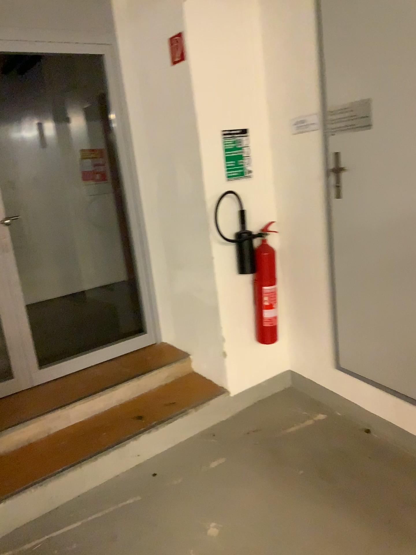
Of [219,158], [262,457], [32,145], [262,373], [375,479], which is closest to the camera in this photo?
[375,479]

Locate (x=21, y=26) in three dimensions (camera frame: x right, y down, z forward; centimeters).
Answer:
(-106, -140, 262)

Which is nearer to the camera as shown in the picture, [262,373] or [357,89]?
[357,89]

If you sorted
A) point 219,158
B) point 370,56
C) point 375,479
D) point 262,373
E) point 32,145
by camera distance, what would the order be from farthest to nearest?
point 32,145 > point 262,373 > point 219,158 > point 375,479 > point 370,56

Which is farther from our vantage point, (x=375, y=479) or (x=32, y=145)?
(x=32, y=145)

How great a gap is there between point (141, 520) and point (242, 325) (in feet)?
4.01

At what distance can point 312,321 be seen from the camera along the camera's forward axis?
2.80 meters

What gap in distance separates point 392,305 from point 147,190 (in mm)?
1731

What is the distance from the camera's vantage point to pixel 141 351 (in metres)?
3.27

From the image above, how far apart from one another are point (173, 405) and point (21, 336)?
1.03m

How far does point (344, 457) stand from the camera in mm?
2330

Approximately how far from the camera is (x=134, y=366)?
3.06 meters

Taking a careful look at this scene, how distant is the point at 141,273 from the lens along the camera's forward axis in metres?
3.28

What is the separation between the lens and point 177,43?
2.46 metres

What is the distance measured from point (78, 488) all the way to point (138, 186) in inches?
73.5

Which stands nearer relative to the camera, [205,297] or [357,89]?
[357,89]

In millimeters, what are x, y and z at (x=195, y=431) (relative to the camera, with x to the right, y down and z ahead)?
(-70, 933, 2688)

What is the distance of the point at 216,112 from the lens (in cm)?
257

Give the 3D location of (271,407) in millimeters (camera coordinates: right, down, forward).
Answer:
(396, 844, 2857)

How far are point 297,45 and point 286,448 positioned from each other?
83.9 inches

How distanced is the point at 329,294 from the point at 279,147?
0.91 metres

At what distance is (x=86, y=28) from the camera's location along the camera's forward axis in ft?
9.24

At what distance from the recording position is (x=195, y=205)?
106 inches
